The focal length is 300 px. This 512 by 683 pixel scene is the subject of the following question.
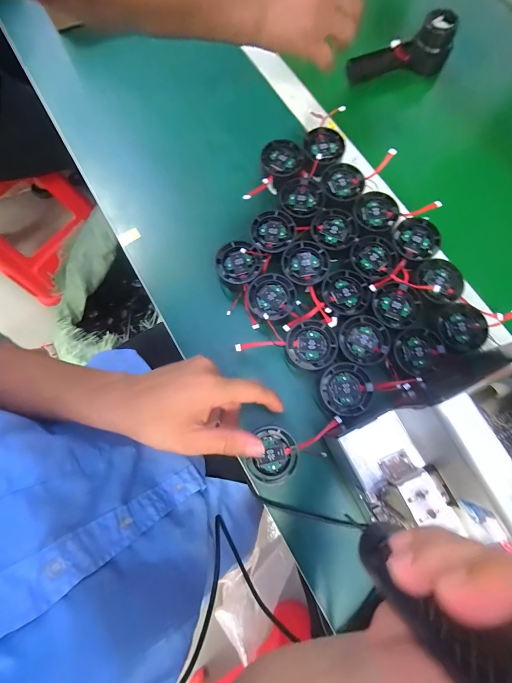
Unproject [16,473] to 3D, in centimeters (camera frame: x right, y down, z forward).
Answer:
(-16.7, 9.2, 21.3)

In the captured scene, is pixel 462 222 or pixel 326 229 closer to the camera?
pixel 326 229

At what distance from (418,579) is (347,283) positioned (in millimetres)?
269

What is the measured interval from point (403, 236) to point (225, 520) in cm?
42.9

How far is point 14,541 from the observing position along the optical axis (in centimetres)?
18.9

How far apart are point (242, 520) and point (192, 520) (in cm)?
11.9

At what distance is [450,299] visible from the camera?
12.74 inches

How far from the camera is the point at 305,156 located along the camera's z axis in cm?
37.2

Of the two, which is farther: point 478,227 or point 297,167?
point 478,227

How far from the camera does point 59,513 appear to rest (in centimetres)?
22.3

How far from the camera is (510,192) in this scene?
5.403 ft

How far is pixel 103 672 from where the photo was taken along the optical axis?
0.603 feet

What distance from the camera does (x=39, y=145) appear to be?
29.36 inches

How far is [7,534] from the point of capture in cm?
18.9

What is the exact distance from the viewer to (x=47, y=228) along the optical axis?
4.101 feet

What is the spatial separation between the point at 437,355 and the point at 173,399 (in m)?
0.265

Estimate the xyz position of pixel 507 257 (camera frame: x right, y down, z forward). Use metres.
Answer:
(1.442, -0.483, 1.727)

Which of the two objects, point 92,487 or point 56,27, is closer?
point 92,487

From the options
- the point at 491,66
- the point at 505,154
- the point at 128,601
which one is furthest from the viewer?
the point at 505,154

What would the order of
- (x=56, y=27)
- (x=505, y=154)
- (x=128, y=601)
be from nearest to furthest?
(x=128, y=601) < (x=56, y=27) < (x=505, y=154)

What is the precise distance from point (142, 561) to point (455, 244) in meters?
2.220

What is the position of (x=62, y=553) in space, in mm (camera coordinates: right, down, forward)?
(-133, 146, 210)

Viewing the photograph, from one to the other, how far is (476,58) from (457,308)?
1.907 m
